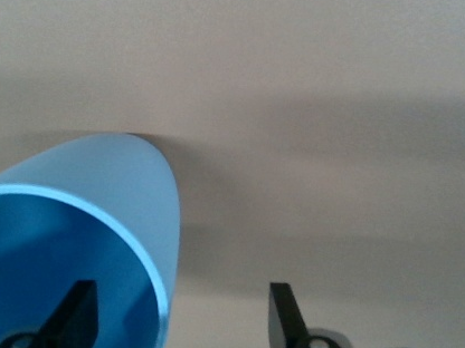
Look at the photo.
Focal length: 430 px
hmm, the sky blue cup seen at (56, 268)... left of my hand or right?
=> left
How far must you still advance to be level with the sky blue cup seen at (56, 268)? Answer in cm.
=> 2.2
